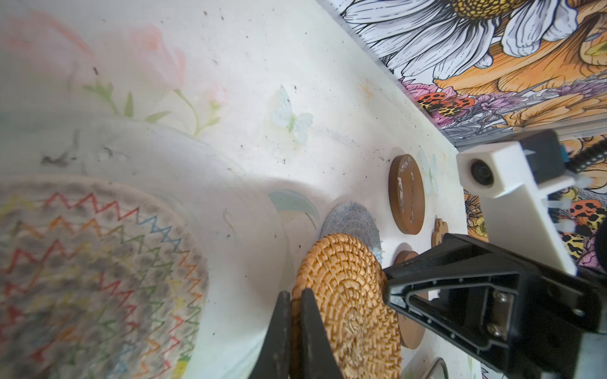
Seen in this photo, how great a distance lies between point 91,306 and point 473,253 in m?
0.231

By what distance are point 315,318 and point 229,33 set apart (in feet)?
0.523

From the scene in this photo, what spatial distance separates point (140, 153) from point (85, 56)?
4.2 centimetres

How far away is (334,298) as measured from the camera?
0.116 meters

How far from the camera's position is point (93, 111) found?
0.297 ft

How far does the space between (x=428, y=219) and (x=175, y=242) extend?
416mm

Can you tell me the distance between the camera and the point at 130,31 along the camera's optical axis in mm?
103

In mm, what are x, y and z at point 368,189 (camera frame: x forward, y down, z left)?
(246, 7, -83)

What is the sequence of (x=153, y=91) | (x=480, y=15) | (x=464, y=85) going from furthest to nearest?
(x=464, y=85), (x=480, y=15), (x=153, y=91)

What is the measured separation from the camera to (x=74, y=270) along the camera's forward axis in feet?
0.256

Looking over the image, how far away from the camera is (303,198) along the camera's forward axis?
0.171m

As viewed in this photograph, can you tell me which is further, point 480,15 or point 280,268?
point 480,15

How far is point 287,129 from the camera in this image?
16.7 centimetres

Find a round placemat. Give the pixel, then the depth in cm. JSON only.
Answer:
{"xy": [92, 279], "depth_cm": 8.1}

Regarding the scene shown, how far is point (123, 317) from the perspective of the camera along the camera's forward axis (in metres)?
0.086

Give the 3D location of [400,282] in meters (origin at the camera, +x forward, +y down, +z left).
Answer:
(0.146, 0.064, -0.072)

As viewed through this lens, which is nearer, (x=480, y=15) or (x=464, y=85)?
(x=480, y=15)

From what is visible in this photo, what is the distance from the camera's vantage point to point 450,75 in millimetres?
388
